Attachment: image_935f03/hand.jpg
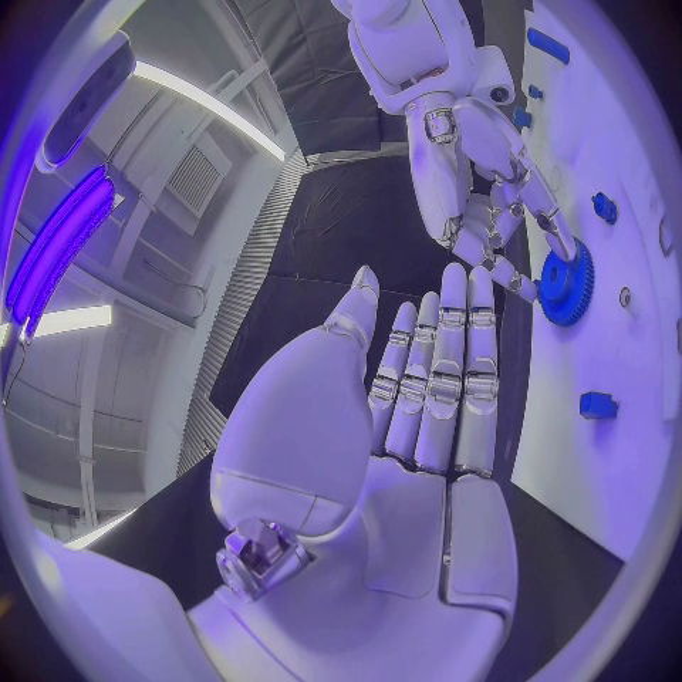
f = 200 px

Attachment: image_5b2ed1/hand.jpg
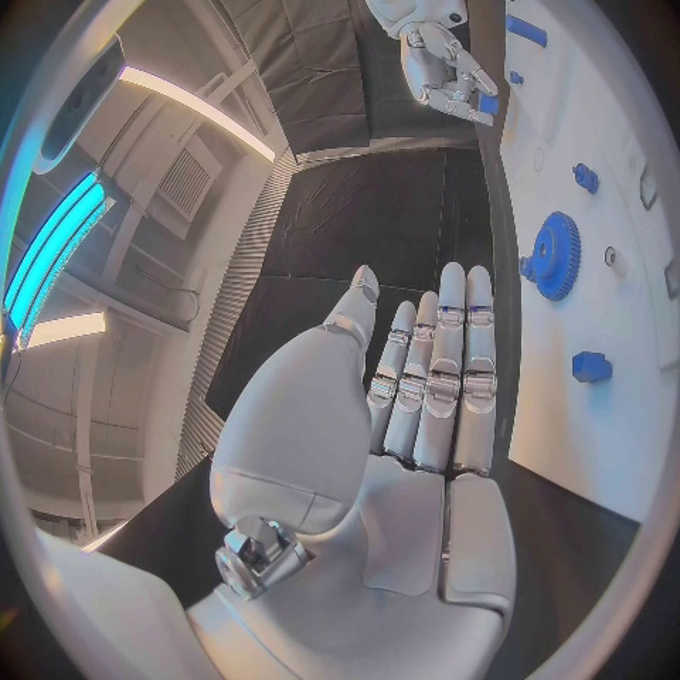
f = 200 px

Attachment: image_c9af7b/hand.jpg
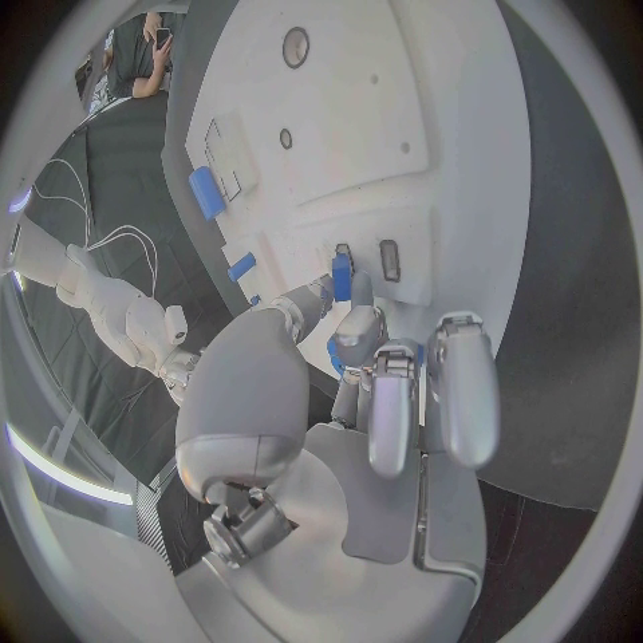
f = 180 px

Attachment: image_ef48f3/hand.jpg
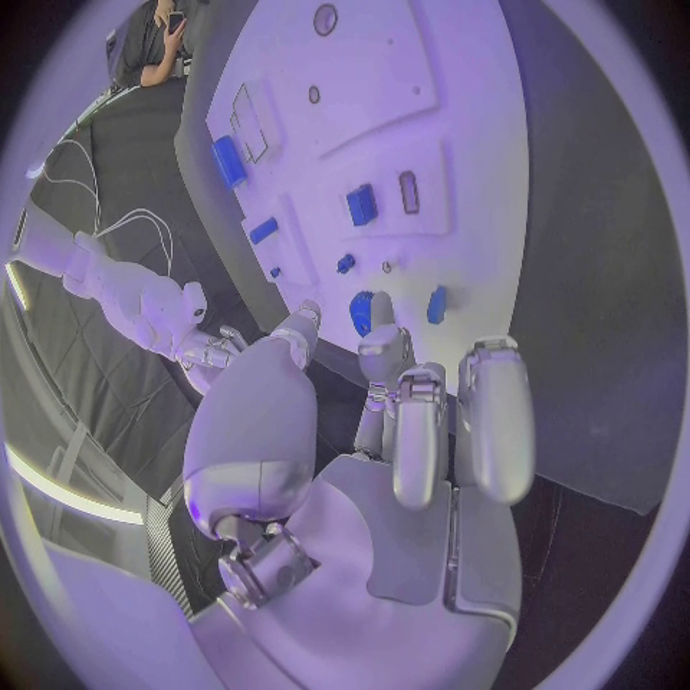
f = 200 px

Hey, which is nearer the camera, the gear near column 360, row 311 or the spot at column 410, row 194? the spot at column 410, row 194
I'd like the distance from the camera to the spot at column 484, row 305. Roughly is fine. 132 millimetres
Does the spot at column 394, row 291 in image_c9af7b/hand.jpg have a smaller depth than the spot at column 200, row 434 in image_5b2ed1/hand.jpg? yes
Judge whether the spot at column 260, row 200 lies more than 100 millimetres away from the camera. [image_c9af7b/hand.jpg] yes
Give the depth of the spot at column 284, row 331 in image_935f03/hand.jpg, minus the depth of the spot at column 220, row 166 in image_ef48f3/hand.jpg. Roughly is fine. 809 millimetres
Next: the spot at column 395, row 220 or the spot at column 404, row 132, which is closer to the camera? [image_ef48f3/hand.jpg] the spot at column 404, row 132
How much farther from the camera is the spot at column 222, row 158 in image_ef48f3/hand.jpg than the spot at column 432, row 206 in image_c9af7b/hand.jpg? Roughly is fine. 105 millimetres
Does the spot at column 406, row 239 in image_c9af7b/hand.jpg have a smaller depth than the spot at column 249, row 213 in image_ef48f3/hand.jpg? yes
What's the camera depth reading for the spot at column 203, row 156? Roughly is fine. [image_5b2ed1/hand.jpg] 1273 millimetres
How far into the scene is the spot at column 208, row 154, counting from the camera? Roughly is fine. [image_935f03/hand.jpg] 1269 millimetres
